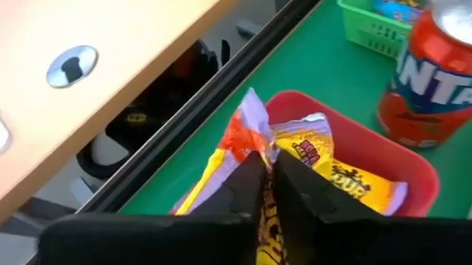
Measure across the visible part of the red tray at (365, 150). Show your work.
Physical size: about 12.3 cm
Opposite edges: (281, 91), (432, 203)
Size in pixels = sqrt((432 - 281)^2 + (203 - 91)^2) = 188 px
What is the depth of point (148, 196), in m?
0.27
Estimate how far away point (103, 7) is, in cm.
42.6
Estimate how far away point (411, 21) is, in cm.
26.1
